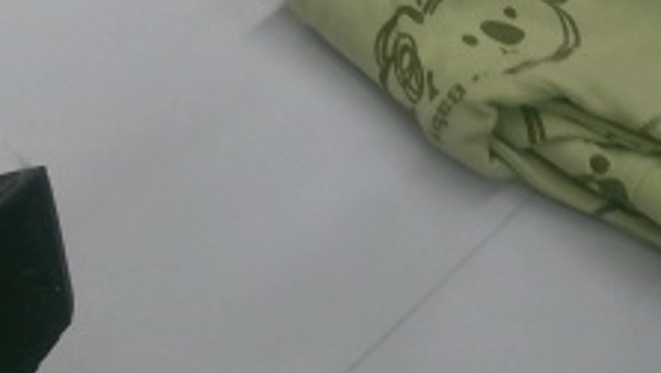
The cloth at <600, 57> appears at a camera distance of 23.4cm.
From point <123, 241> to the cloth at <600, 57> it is 18.0cm.
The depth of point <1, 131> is 24.5cm.
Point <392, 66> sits 23.8cm from the camera.
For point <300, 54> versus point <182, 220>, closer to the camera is point <182, 220>.
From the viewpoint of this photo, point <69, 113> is 25.0cm away.
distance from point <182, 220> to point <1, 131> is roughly 8.1cm
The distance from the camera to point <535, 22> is 24.4cm.
